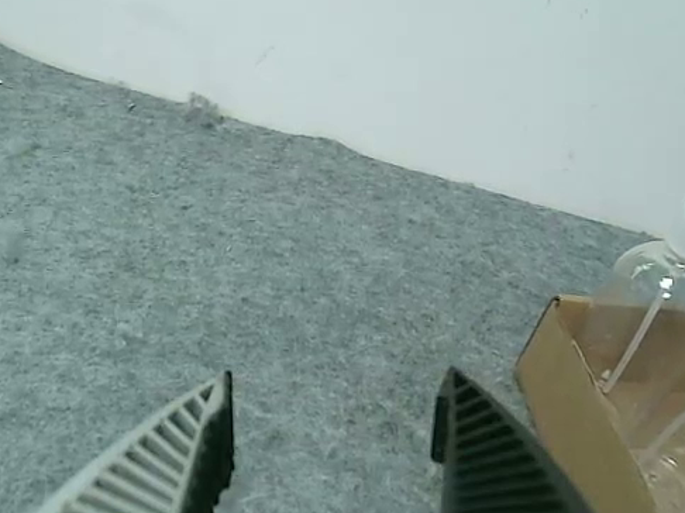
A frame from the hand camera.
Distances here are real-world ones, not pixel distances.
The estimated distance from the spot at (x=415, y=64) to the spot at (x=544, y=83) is 10.8 centimetres.
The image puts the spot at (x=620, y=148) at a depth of 55.8 centimetres.
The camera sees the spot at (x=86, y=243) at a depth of 40.9 centimetres.
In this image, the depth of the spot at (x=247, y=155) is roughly 52.1 centimetres.
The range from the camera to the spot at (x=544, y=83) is 54.3 centimetres.
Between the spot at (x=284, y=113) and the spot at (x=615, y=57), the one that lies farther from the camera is the spot at (x=284, y=113).
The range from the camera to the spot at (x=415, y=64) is 56.0 centimetres.
